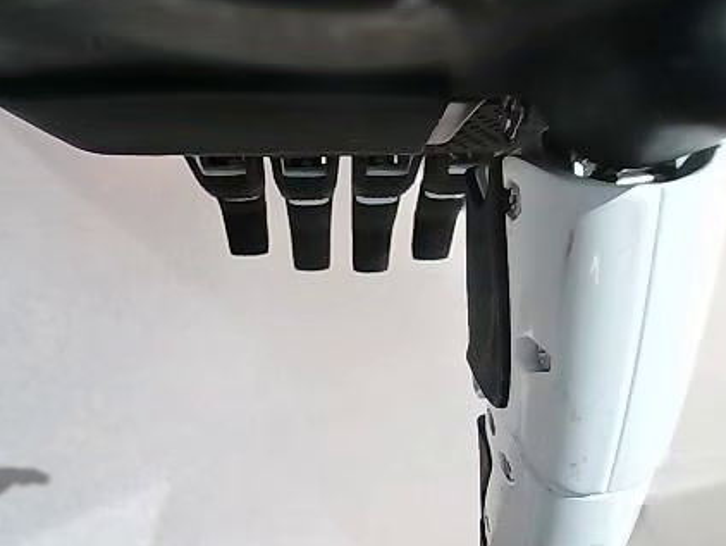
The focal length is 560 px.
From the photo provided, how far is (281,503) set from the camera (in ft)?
2.56

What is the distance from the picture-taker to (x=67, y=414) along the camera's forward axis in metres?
0.63

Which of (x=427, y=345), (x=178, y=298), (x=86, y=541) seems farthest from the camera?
(x=427, y=345)

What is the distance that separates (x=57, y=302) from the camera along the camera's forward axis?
0.67m

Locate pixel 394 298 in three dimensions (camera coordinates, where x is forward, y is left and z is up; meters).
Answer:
(1.203, -0.068, -0.057)

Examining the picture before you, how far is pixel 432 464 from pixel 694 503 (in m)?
0.89

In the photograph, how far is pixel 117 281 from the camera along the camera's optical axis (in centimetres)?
74.6

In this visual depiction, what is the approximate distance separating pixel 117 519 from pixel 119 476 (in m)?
0.05

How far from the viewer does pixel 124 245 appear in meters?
0.78

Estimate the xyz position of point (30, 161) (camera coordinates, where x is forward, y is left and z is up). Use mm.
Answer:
(730, 441, 148)

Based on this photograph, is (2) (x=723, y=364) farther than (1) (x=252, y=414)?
Yes

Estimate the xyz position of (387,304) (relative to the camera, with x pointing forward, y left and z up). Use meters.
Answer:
(1.173, -0.052, -0.067)

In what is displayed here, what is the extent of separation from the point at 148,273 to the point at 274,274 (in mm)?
237

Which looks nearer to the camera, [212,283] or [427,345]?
[212,283]

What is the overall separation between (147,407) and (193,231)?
300 mm

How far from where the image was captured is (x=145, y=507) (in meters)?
0.64

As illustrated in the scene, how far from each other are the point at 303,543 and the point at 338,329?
1.242ft

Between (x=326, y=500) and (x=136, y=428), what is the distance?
32.1 centimetres

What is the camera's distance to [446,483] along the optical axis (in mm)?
1066

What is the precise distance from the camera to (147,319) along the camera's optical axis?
0.75 metres

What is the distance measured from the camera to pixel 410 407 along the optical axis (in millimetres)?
1082

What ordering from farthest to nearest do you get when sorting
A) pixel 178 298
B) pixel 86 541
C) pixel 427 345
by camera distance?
pixel 427 345, pixel 178 298, pixel 86 541
